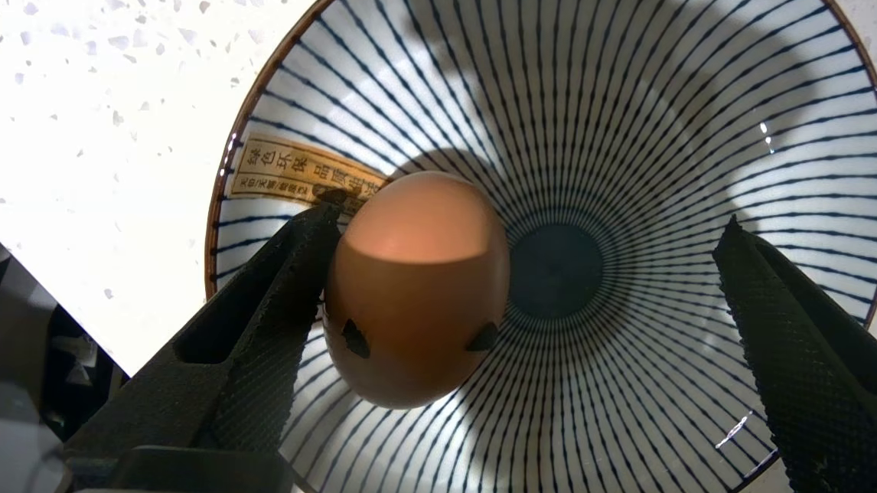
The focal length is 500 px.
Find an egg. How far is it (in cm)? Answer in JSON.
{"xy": [420, 265], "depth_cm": 9.8}
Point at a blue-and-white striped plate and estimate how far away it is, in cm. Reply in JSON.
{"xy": [661, 106], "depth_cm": 13.9}
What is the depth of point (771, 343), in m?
0.097
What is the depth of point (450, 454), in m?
0.162
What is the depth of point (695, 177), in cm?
14.8
